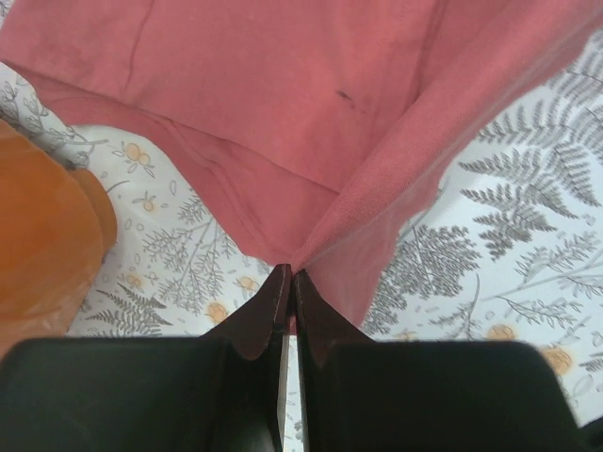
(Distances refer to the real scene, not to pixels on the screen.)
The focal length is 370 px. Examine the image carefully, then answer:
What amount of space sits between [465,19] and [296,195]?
13.9 cm

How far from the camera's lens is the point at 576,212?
21.8cm

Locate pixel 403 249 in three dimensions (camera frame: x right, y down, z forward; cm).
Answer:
(7.5, 1.3, 25.2)

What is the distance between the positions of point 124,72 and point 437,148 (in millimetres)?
203

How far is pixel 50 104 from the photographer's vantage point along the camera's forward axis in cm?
25.8

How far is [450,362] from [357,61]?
21.2 cm

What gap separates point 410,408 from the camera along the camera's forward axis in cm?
3.0

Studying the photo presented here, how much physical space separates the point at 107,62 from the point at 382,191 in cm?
20.1

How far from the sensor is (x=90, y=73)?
23.9cm

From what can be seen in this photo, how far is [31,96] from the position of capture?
274 mm

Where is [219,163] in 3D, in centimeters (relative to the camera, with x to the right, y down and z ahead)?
(-5.2, -4.6, 25.8)

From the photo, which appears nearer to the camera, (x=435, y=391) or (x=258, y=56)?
(x=435, y=391)

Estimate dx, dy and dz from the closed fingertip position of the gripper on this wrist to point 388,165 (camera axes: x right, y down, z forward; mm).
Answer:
(40, -45, 3)

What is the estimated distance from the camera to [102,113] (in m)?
0.258

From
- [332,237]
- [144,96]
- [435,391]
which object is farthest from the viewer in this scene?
[144,96]

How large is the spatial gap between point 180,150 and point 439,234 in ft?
0.611

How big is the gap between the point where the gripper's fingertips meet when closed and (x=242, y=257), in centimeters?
14.4

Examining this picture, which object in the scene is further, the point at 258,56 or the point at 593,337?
the point at 593,337

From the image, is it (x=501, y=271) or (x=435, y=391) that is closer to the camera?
(x=435, y=391)

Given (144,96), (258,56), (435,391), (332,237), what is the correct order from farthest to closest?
(144,96) > (258,56) > (332,237) > (435,391)

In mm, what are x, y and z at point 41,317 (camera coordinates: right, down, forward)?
(-172, 60, 250)

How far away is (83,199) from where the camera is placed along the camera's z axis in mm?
262

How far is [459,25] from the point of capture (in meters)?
0.194

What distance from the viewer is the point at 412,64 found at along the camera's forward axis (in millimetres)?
207

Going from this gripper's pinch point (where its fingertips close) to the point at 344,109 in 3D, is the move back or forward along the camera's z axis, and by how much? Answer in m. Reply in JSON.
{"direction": "forward", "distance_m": 0.076}

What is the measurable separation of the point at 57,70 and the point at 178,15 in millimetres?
88

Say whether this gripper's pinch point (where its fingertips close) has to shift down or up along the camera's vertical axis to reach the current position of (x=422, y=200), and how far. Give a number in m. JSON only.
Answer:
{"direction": "up", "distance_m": 0.035}
